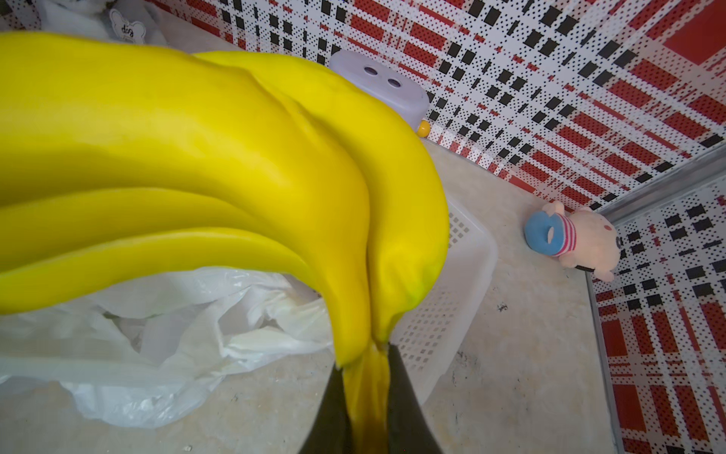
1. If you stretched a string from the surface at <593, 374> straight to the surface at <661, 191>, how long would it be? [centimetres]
~37.6 cm
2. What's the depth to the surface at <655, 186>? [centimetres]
~52.3 cm
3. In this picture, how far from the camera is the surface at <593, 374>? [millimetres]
~444 mm
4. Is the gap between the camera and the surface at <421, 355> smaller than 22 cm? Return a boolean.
false
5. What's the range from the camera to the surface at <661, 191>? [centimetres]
~51.6 cm
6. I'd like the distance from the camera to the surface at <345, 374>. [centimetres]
~7.8 cm
